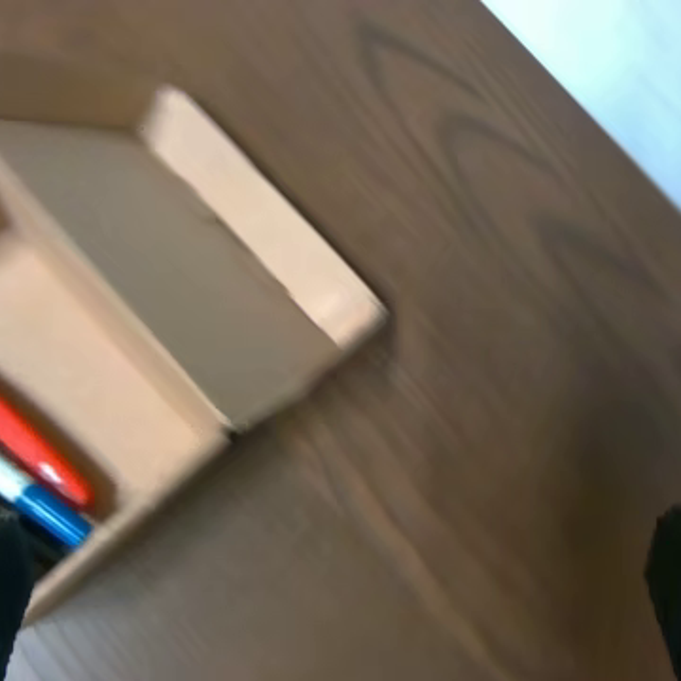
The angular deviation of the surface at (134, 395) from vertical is 88°.
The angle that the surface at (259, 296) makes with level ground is 49°.
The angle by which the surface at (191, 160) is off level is 36°.
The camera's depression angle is 71°.
